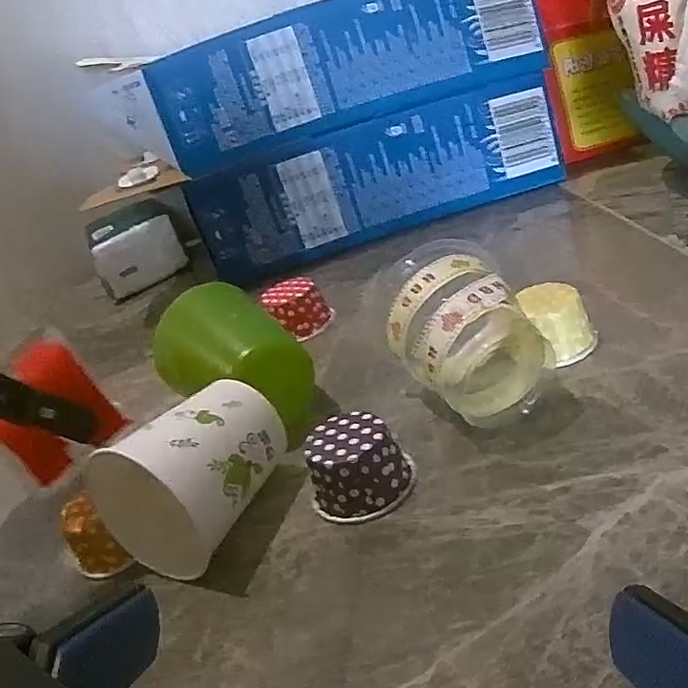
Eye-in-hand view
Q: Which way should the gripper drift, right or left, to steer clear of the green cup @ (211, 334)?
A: right
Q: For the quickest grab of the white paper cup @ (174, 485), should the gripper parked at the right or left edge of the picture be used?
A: left
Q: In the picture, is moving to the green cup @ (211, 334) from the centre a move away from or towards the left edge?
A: towards
